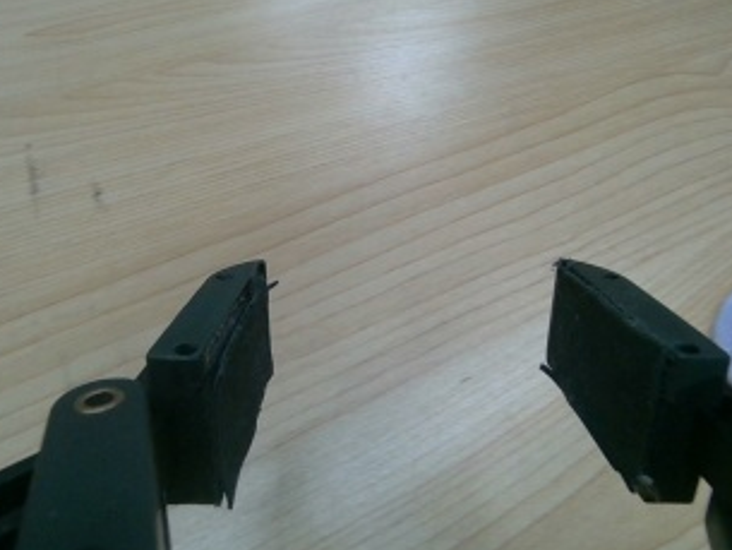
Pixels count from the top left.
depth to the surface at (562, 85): 244 mm
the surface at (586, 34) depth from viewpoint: 270 mm
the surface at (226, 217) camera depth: 187 mm
